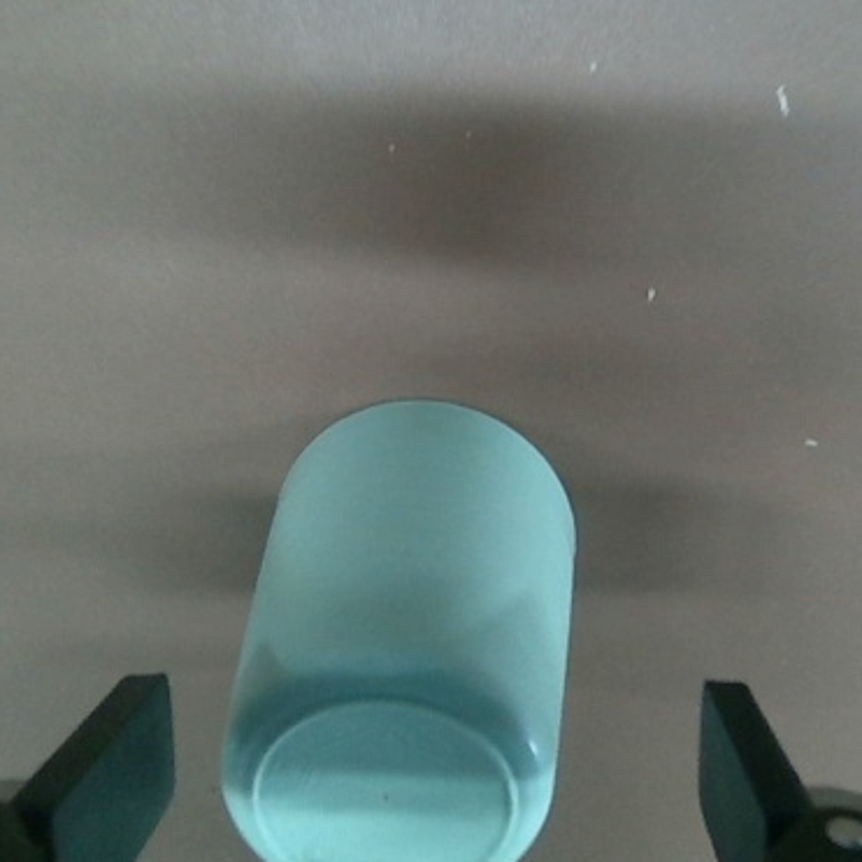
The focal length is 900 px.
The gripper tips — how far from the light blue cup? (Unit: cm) Around 2.3 cm.
